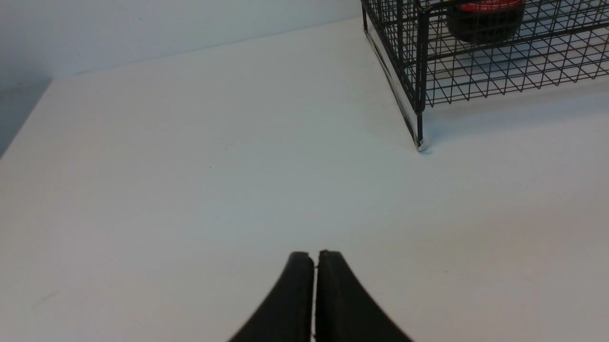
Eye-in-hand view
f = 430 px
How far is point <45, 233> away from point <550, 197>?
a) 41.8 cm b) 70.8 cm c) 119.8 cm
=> a)
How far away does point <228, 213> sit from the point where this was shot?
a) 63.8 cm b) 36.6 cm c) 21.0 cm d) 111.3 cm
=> b)
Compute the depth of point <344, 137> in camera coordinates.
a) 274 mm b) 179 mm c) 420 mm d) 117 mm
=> c)
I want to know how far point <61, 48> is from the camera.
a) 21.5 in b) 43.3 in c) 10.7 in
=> a)
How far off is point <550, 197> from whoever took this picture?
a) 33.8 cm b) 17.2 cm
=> a)
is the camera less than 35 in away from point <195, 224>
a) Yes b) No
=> a)
